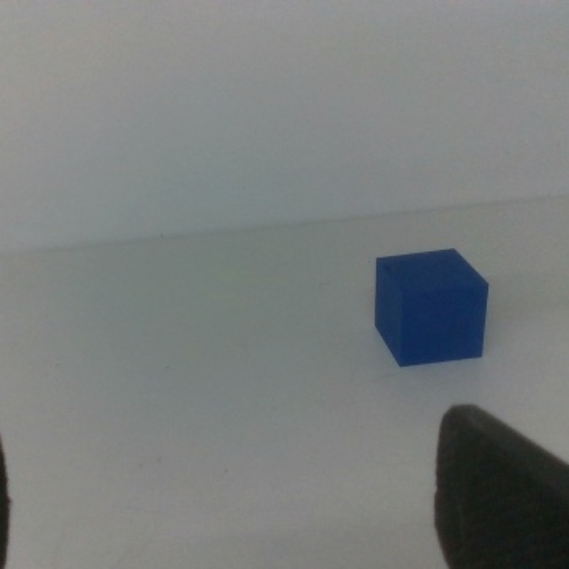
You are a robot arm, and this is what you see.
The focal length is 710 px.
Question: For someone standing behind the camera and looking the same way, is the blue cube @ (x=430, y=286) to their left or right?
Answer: Right

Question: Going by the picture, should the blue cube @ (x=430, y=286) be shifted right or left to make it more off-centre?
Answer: Right

